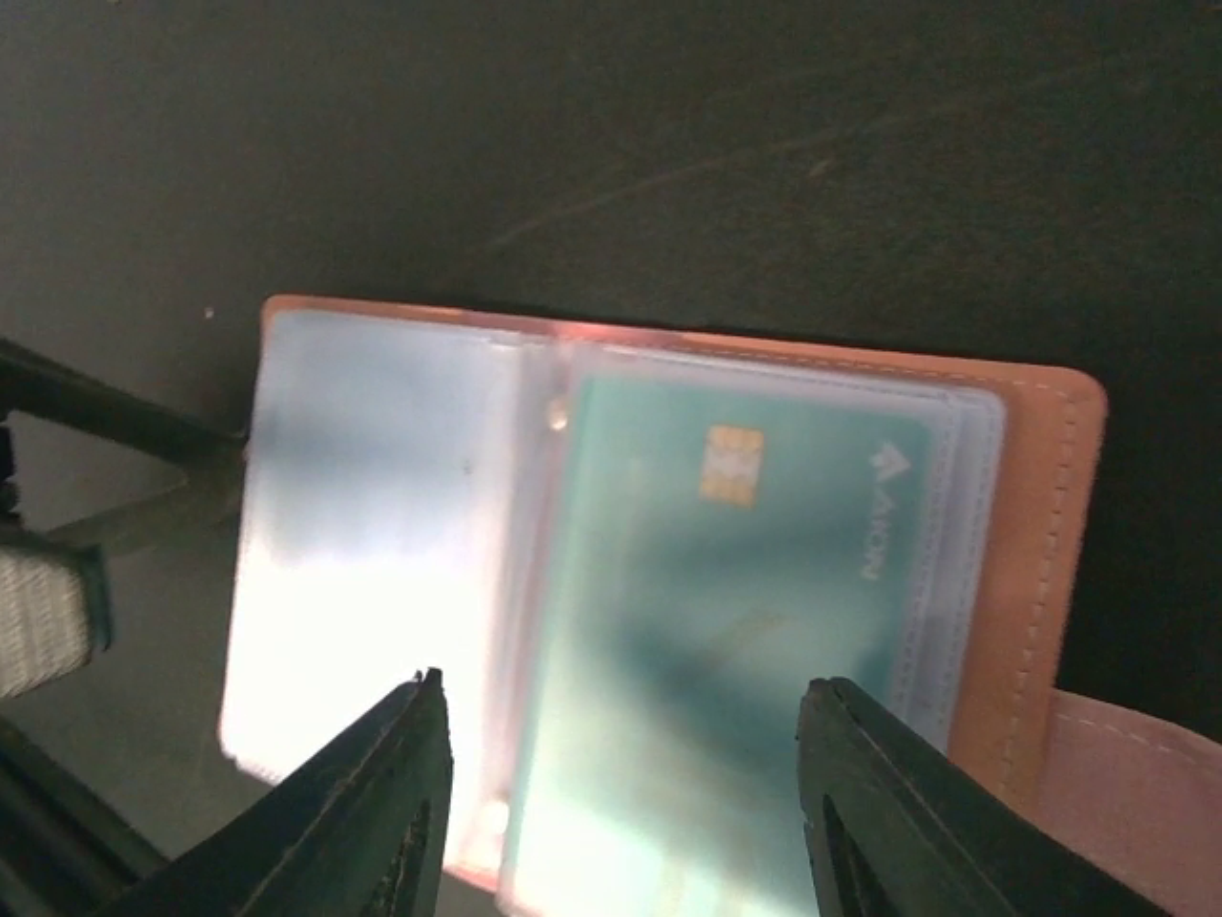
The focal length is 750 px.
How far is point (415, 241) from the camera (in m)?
0.151
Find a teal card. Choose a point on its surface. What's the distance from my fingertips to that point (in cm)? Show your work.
Where the fingertips would meet: pixel (624, 721), depth ≈ 9.6 cm
Teal card: pixel (736, 533), depth ≈ 11.0 cm
Forward = object depth − fingertip depth = 11.0 − 9.6 = 1.4 cm
Right of the fingertips ≈ 1.7 cm
Down from the fingertips ≈ -2.3 cm
Straight-line distance = √(forward² + right² + down²) = √(1.4² + 1.7² + (-2.3)²) = 3.2 cm
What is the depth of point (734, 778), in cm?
10.9
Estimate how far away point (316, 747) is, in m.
0.147
